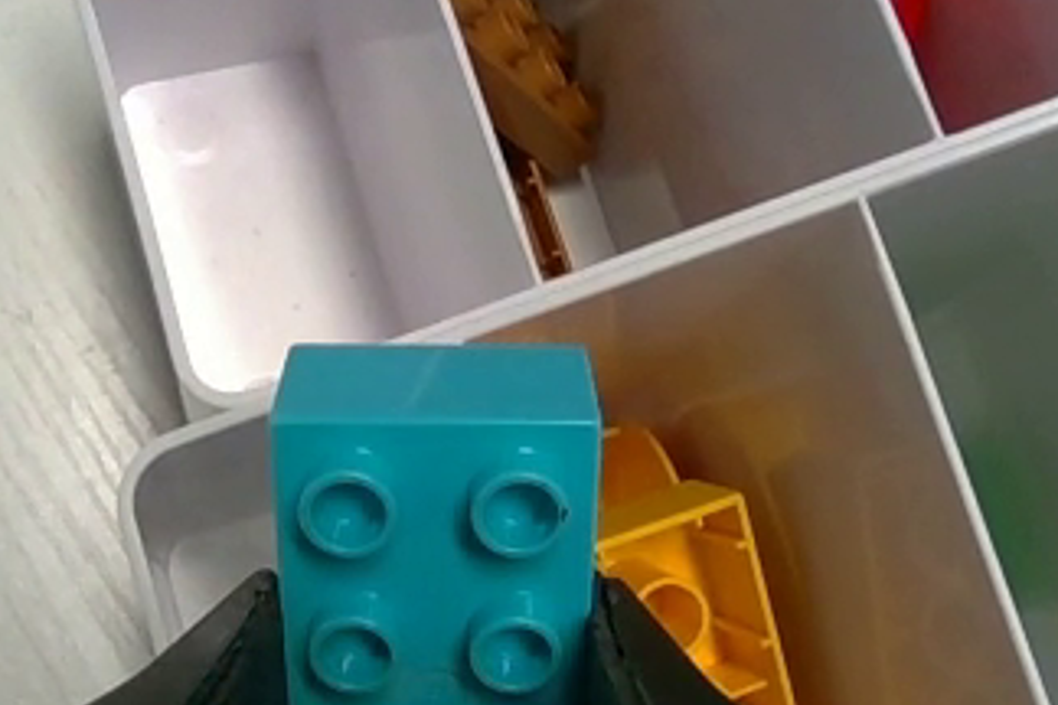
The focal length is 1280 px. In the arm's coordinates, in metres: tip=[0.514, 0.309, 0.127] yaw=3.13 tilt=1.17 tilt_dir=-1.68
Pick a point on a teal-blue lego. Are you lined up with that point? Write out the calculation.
Teal-blue lego: at (439, 471)
Where the gripper would land if it went straight down: (439, 608)
Gap right in the image ≈ -0.005 m
Gap up in the image ≈ 0.010 m
Image right, in the arm's axes = (cos(yaw), sin(yaw)) = (cos(3.13), sin(3.13)) = (-1.000, 0.012)
Image up, in the arm's axes = (-sin(yaw), cos(yaw)) = (-0.012, -1.000)
Move = gap right × image right + gap up × image up = -0.005 × (-1.000, 0.012) + 0.010 × (-0.012, -1.000) = (0.005, -0.010) m
New position = tip + move = (0.514, 0.309) + (0.005, -0.010) = (0.519, 0.299) m
Length of the move = √(0.005² + (-0.010)²) = 0.011 m
Lined up (within 0.02 m)? 0.011 < 0.02, so yes
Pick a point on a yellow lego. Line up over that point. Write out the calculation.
Yellow lego: at (677, 543)
Where the gripper would land if it went straight down: (439, 608)
Gap right in the image ≈ 0.042 m
Gap up in the image ≈ 0.017 m
Image right, in the arm's axes = (cos(yaw), sin(yaw)) = (cos(3.13), sin(3.13)) = (-1.000, 0.012)
Image up, in the arm's axes = (-sin(yaw), cos(yaw)) = (-0.012, -1.000)
Move = gap right × image right + gap up × image up = 0.042 × (-1.000, 0.012) + 0.017 × (-0.012, -1.000) = (-0.042, -0.016) m
New position = tip + move = (0.514, 0.309) + (-0.042, -0.016) = (0.472, 0.293) m
Length of the move = √((-0.042)² + (-0.016)²) = 0.045 m
Lined up to begin with (within 0.02 m)? 0.045 ≥ 0.02, so no
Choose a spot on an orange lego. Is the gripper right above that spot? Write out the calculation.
Orange lego: at (540, 106)
Where the gripper would land if it went straight down: (439, 608)
Gap right in the image ≈ 0.030 m
Gap up in the image ≈ 0.109 m
Image right, in the arm's axes = (cos(yaw), sin(yaw)) = (cos(3.13), sin(3.13)) = (-1.000, 0.012)
Image up, in the arm's axes = (-sin(yaw), cos(yaw)) = (-0.012, -1.000)
Move = gap right × image right + gap up × image up = 0.030 × (-1.000, 0.012) + 0.109 × (-0.012, -1.000) = (-0.031, -0.109) m
New position = tip + move = (0.514, 0.309) + (-0.031, -0.109) = (0.483, 0.200) m
Length of the move = √((-0.031)² + (-0.109)²) = 0.113 m
Lined up (within 0.02 m)? 0.113 ≥ 0.02, so no
